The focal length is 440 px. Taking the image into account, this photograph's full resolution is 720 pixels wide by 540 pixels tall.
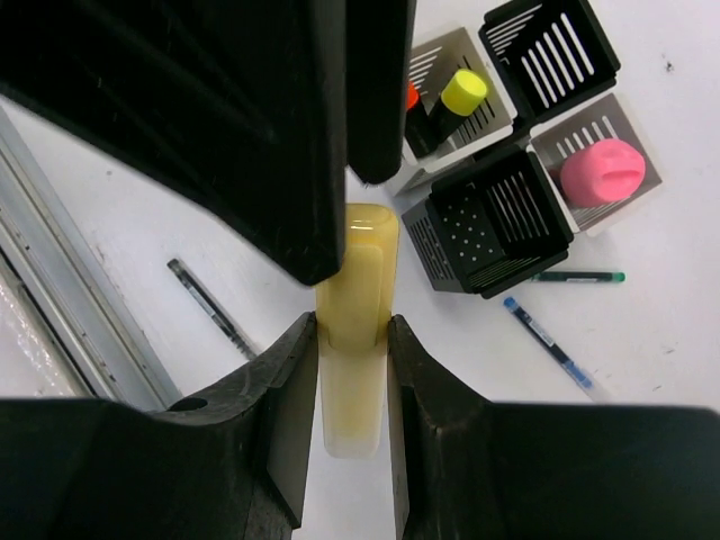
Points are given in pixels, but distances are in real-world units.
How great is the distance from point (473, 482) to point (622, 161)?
0.296 metres

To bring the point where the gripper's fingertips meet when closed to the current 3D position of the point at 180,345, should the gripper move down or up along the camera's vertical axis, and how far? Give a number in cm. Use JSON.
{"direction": "down", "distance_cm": 4.8}

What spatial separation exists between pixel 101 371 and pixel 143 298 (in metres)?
0.070

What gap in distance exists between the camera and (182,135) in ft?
0.273

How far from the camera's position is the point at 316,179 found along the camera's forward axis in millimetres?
83

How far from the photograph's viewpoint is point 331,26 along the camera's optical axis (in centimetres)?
6.6

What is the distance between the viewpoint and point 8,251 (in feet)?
1.178

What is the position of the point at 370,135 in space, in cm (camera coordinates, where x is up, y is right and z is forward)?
(3.8, 0.0, 12.9)

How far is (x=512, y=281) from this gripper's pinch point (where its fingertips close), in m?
0.177

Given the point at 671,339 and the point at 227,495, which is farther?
the point at 671,339

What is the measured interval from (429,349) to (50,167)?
357 millimetres

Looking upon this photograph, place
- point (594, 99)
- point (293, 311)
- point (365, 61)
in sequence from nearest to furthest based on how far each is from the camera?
1. point (365, 61)
2. point (594, 99)
3. point (293, 311)

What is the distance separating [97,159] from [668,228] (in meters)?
0.526

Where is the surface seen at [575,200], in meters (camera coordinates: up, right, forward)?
(0.046, 0.144, 0.307)

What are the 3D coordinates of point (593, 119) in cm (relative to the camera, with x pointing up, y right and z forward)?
(11.3, 17.3, 33.8)

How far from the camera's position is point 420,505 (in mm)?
66

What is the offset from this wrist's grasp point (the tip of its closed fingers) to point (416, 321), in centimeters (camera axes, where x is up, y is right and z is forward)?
(-2.9, 4.8, 24.4)

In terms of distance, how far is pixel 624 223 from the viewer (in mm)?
421

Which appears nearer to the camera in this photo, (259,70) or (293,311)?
(259,70)

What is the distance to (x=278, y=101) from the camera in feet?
0.242

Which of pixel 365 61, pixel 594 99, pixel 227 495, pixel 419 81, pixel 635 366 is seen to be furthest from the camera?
pixel 635 366

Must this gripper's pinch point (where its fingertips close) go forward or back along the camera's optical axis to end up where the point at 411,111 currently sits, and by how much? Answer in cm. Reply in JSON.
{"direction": "forward", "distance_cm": 18.5}

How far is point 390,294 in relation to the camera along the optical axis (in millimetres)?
129

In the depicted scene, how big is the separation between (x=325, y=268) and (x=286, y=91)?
0.132ft

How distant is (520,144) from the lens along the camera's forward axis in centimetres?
30.3

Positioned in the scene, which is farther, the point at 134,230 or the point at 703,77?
the point at 703,77

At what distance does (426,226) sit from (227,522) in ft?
0.901
